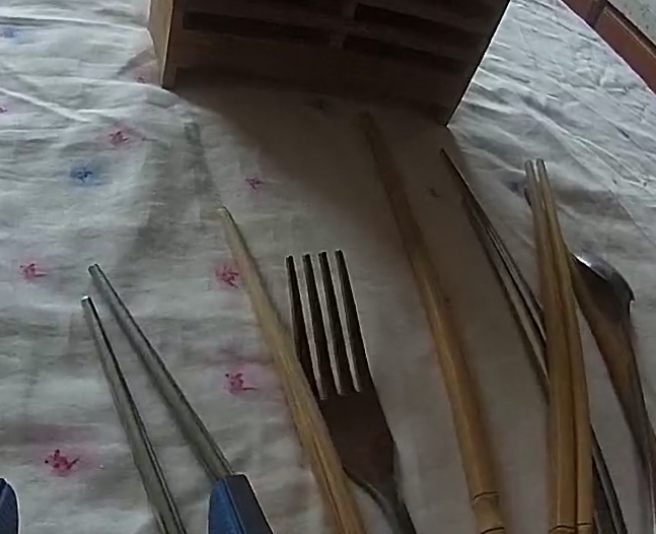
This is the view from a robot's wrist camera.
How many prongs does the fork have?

Four prongs

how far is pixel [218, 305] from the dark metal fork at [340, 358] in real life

Pixel [218, 305] lies at a distance from the dark metal fork at [340, 358] of about 1.5 inches.

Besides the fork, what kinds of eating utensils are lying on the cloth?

There are wooden and metal chopsticks and a metal spoon.

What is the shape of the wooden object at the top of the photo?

It is box-shaped, with straight edges and slots in its front.

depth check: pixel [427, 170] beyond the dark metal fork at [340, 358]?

yes

